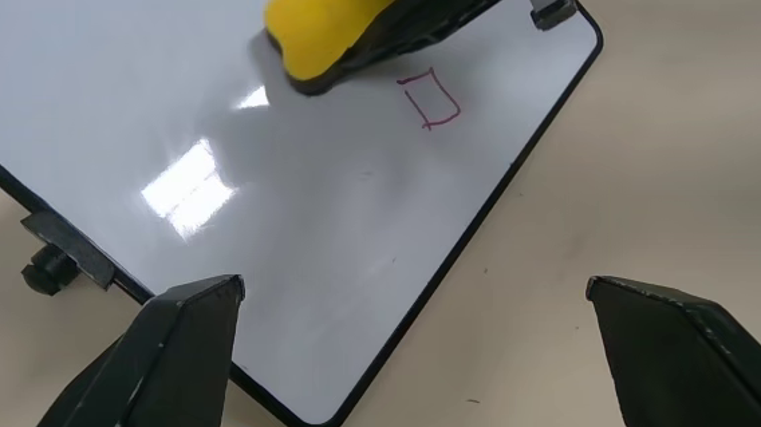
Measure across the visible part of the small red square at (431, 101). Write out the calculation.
Actual size ≈ 2.5 cm
Endpoints: (417, 75), (445, 124)
Size in the image = sqrt((445 - 417)^2 + (124 - 75)^2) = 56 px
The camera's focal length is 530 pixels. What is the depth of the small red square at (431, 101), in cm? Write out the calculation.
Depth = focal length * actual size / size in the image = 530 * 2.5 / 56 = 23.7 cm
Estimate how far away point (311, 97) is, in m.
0.213
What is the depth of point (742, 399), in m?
0.063
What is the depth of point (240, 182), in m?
0.193
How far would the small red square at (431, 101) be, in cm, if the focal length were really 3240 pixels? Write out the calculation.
Depth = focal length * actual size / size in the image = 3240 * 2.5 / 56 = 144.6 cm
